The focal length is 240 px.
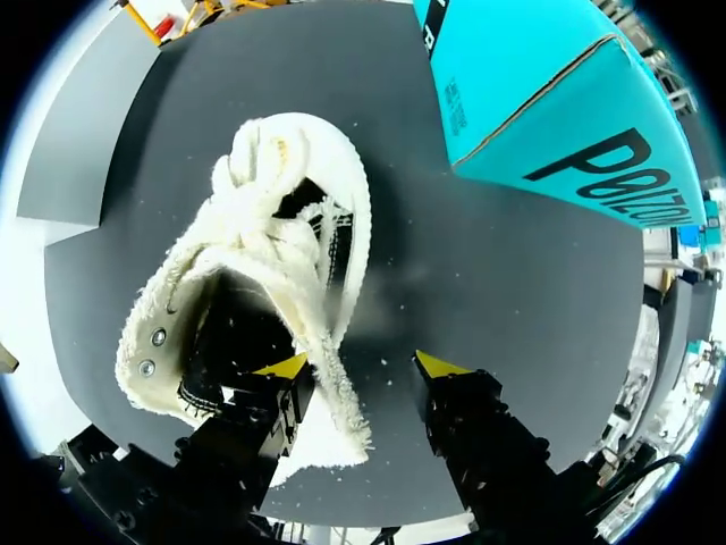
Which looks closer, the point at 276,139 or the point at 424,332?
the point at 276,139

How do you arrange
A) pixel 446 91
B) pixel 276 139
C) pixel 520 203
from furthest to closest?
pixel 520 203 → pixel 446 91 → pixel 276 139

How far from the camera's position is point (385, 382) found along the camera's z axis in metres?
0.163

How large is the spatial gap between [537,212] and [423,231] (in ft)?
0.369

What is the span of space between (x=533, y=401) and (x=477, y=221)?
19.3 cm

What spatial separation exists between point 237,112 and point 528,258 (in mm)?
276

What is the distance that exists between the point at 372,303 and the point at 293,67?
21.8cm

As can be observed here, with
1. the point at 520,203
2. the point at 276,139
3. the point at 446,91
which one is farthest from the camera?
the point at 520,203

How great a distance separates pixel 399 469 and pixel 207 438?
0.664 feet

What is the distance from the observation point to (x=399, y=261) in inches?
6.35

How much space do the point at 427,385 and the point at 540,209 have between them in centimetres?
18.4

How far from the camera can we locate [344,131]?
15.8cm

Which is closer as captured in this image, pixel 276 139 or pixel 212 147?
pixel 276 139

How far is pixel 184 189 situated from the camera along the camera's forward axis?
0.152 meters

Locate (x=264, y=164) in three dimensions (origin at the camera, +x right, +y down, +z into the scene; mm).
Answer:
(-45, -48, 97)

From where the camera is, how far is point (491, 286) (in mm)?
165

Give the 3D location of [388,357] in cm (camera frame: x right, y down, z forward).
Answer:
(1.8, 6.3, 16.2)

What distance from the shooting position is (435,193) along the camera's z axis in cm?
16.1

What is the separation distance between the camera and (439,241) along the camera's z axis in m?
0.162

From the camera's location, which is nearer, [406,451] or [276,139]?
[276,139]

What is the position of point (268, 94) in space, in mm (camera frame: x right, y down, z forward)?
(-81, -149, 154)

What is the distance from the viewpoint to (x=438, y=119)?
160 mm

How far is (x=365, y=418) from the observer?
16.3 cm
